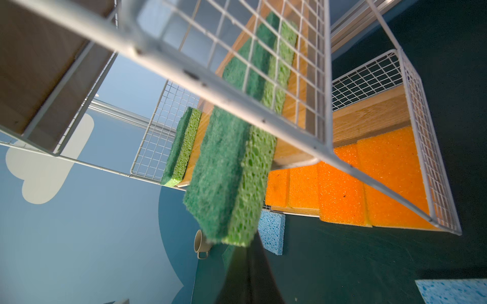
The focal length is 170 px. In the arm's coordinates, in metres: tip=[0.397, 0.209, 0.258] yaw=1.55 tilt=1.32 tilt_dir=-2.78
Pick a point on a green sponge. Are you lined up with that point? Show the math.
Green sponge: at (178, 158)
Where the gripper would land if it went straight down: (412, 266)
Gap right in the picture ≈ -0.144 m
Gap up in the picture ≈ 0.119 m
Picture right, in the arm's axes = (cos(yaw), sin(yaw)) = (cos(1.55), sin(1.55)) = (0.021, 1.000)
Picture up, in the arm's axes = (-sin(yaw), cos(yaw)) = (-1.000, 0.021)
Move = gap right × picture right + gap up × picture up = -0.144 × (0.021, 1.000) + 0.119 × (-1.000, 0.021) = (-0.122, -0.142) m
Goal = tip + move = (0.397, 0.209) + (-0.122, -0.142) = (0.275, 0.067) m
Length of the move = √((-0.122)² + (-0.142)²) = 0.187 m
Lined up (within 0.02 m)? 0.187 ≥ 0.02, so no
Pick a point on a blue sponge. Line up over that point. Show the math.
Blue sponge: at (273, 221)
Where the gripper would land if it went straight down: (412, 266)
Gap right in the picture ≈ -0.213 m
Gap up in the picture ≈ 0.091 m
Picture right, in the arm's axes = (cos(yaw), sin(yaw)) = (cos(1.55), sin(1.55)) = (0.021, 1.000)
Picture up, in the arm's axes = (-sin(yaw), cos(yaw)) = (-1.000, 0.021)
Move = gap right × picture right + gap up × picture up = -0.213 × (0.021, 1.000) + 0.091 × (-1.000, 0.021) = (-0.095, -0.211) m
Goal = tip + move = (0.397, 0.209) + (-0.095, -0.211) = (0.302, -0.002) m
Length of the move = √((-0.095)² + (-0.211)²) = 0.231 m
Lined up to begin with (within 0.02 m)? 0.231 ≥ 0.02, so no
